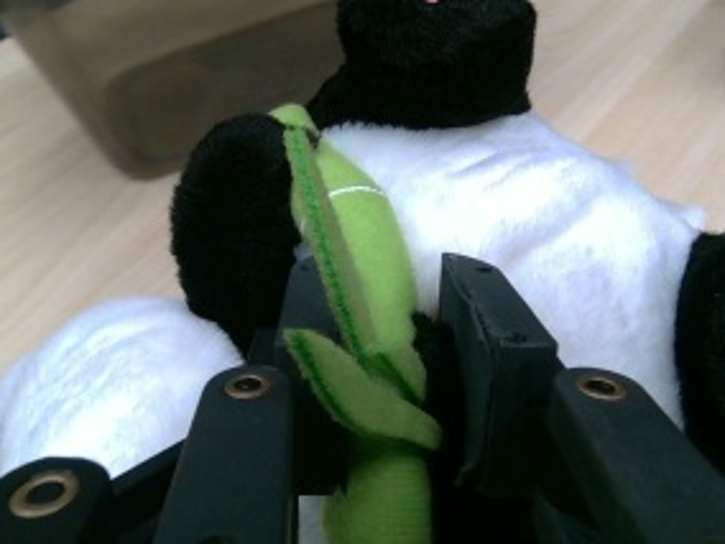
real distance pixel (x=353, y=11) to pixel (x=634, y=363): 134 mm
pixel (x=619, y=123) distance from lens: 294 mm
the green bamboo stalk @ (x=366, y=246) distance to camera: 115 mm
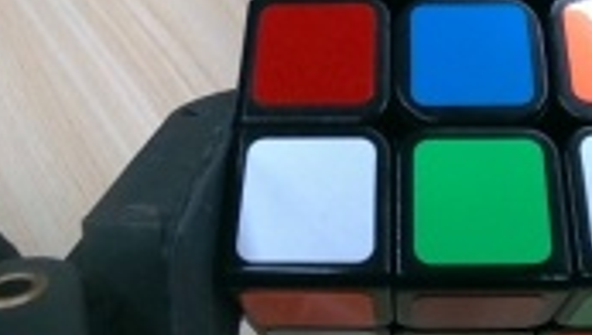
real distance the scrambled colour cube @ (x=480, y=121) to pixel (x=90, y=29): 210 mm
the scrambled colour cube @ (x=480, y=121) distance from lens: 74 mm
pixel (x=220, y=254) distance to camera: 75 mm
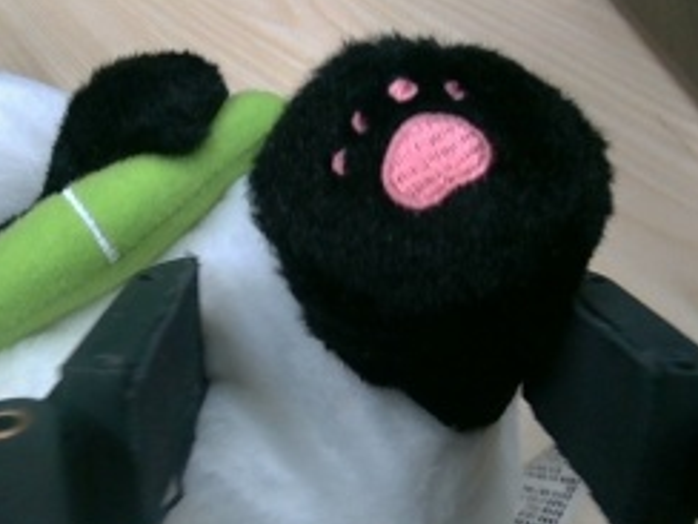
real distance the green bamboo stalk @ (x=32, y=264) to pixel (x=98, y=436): 46 mm
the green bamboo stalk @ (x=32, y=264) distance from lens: 94 mm
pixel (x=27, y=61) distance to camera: 295 mm
